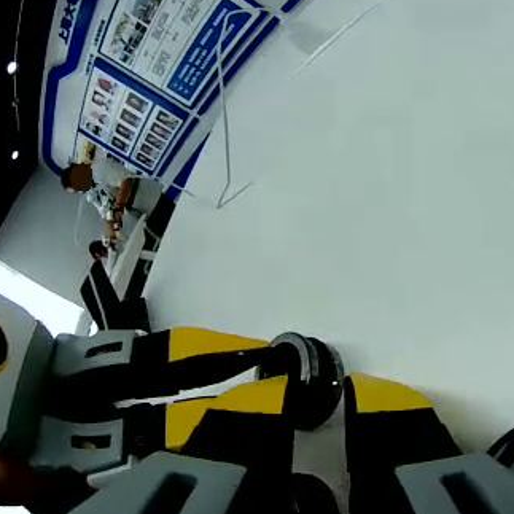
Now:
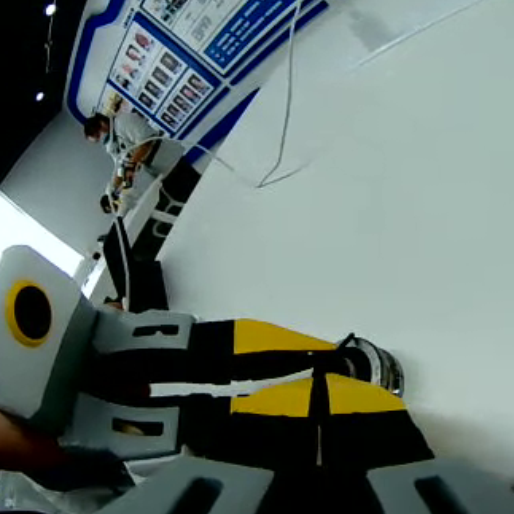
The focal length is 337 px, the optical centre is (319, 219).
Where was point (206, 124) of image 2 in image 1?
[181, 158]
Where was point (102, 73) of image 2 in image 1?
[72, 123]
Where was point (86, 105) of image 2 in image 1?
[61, 157]
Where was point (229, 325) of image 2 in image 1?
[165, 335]
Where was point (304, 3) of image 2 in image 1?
[256, 23]
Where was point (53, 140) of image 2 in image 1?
[35, 197]
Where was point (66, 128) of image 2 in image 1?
[46, 182]
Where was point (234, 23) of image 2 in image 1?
[192, 53]
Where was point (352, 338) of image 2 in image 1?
[284, 333]
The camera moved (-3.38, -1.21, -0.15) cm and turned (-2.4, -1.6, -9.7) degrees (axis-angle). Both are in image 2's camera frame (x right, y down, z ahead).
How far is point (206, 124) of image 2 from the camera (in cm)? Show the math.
In image 1: (181, 158)
Lens distortion: too large to triangulate
Depth by eye ≈ 317.3 cm
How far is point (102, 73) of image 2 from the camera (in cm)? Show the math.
In image 1: (72, 123)
Lens distortion: too large to triangulate
Depth by eye ≈ 286.2 cm
